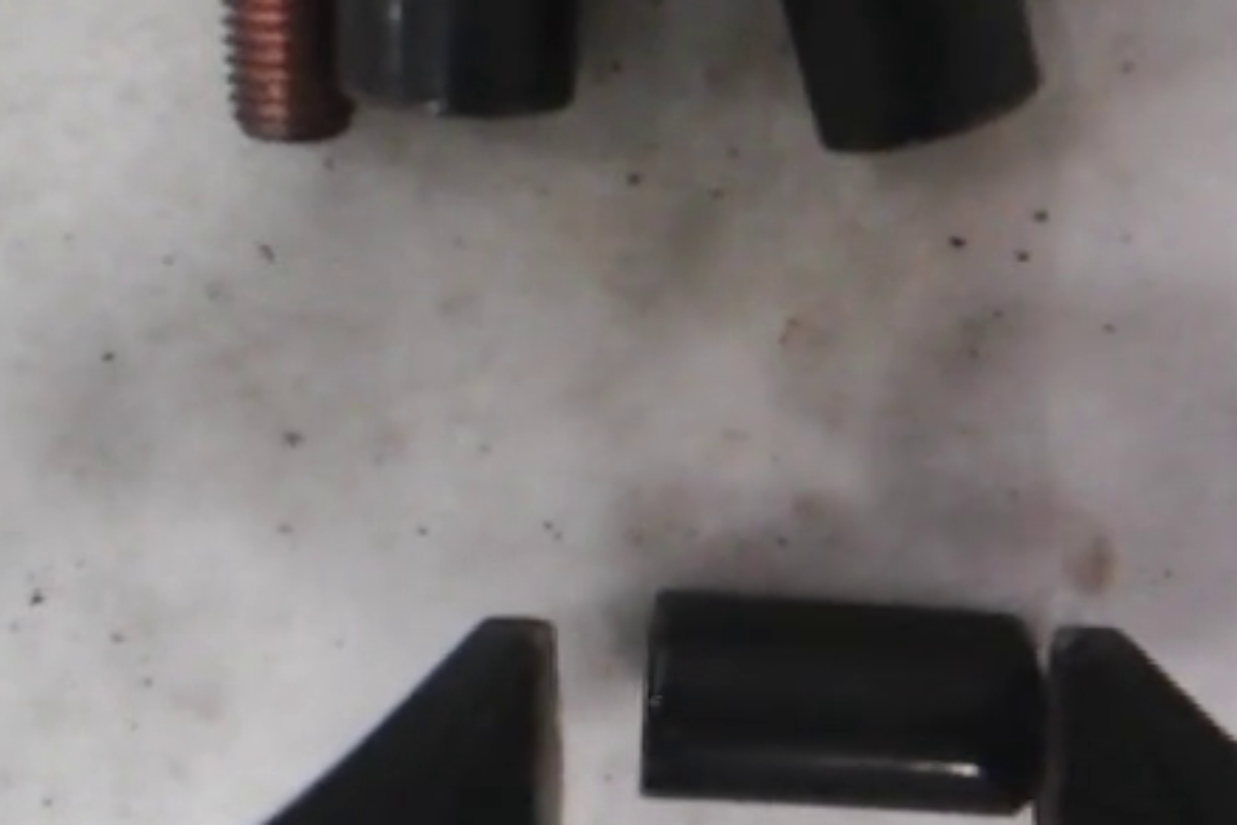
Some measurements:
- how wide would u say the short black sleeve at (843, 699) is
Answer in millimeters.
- 18 millimeters
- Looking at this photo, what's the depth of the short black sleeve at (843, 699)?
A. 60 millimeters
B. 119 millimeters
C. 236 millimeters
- B.
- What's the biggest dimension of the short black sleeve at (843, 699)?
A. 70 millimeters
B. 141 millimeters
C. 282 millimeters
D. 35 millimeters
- D.
